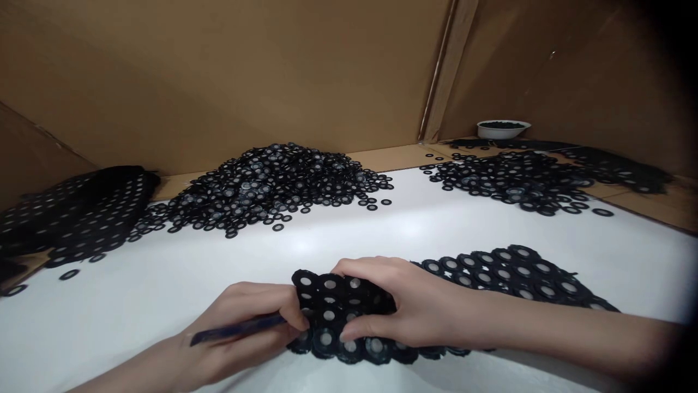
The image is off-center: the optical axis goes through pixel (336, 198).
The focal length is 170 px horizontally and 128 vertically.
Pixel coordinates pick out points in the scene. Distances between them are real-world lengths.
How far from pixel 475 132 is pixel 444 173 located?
0.356 metres

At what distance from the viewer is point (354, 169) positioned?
39.7 cm

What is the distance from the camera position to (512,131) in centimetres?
47.2

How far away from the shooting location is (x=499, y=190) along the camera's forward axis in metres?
0.304

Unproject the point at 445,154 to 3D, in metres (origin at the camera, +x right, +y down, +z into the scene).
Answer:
(0.291, -0.155, 0.461)

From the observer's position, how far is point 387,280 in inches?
5.32

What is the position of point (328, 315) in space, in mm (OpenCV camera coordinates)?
(-7, 147, 163)

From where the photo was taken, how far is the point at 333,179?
0.368 metres

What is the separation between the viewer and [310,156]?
1.315ft

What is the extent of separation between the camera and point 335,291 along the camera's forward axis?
0.158m

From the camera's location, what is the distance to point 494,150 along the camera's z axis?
0.444 m

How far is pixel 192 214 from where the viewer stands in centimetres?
33.8

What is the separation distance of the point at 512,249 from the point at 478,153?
1.180 ft

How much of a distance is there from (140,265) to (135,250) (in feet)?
0.230

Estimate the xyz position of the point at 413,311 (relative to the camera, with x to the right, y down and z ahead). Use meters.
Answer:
(0.057, 0.110, 0.126)
